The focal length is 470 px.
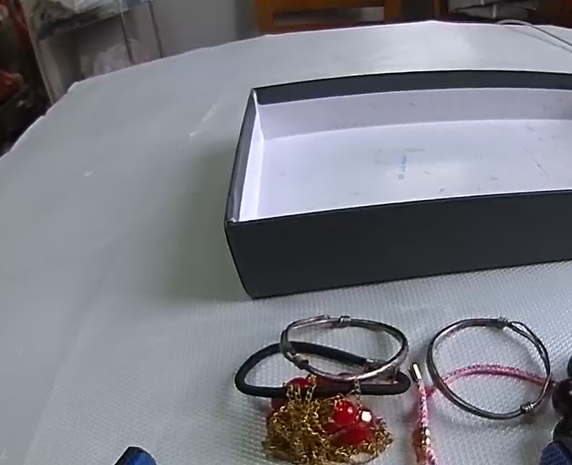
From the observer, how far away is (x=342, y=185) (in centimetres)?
26.8

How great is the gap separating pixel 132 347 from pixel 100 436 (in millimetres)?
45

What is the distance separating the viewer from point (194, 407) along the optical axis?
0.538 ft

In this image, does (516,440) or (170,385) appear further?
(170,385)

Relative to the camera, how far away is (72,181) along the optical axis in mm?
355

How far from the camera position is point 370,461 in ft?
0.443

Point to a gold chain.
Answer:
[326, 436]

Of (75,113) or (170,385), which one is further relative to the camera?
(75,113)

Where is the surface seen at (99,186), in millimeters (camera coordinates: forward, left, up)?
(333, 139, 38)

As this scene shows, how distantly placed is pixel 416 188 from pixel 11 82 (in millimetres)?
2523

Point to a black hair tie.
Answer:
[266,382]

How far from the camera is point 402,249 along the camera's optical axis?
18.9 cm

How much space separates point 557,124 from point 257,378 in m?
0.292

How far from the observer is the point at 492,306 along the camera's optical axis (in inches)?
7.08

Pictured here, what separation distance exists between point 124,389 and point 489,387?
14.2 centimetres

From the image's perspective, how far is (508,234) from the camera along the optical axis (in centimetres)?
18.4

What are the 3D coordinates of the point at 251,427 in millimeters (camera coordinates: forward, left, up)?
(154, 13, -67)

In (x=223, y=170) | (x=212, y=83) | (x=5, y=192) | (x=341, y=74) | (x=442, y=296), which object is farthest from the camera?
(x=212, y=83)

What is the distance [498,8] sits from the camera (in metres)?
1.078
